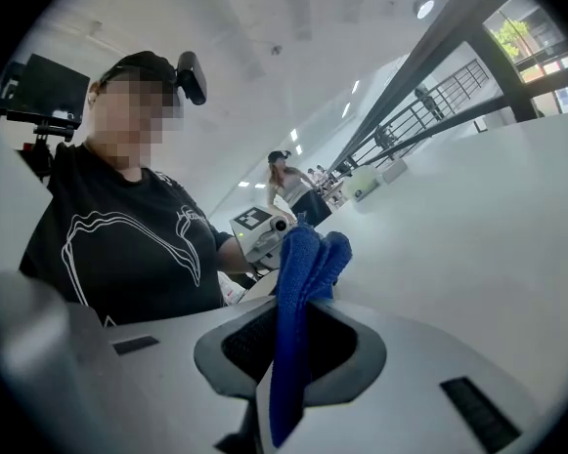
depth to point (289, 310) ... 0.088 m
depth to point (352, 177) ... 0.480 m
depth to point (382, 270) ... 0.163 m
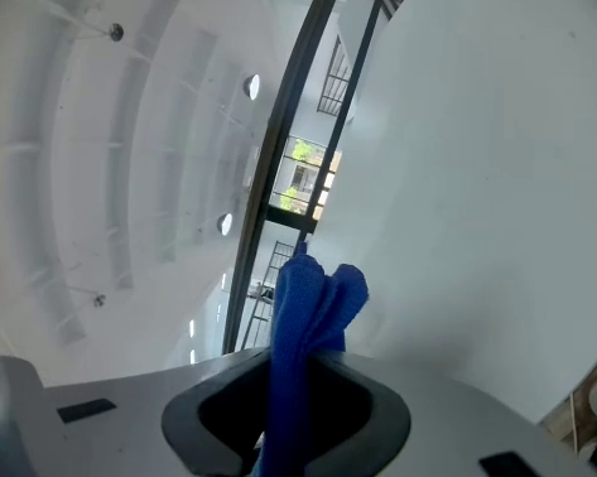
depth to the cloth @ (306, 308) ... 0.095 m
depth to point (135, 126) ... 2.393 m
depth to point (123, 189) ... 2.549 m
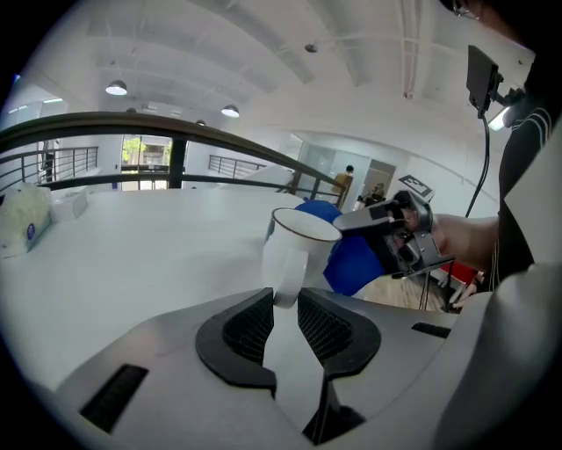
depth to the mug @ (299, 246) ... 0.120 m
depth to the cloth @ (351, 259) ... 0.154 m
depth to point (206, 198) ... 0.409 m
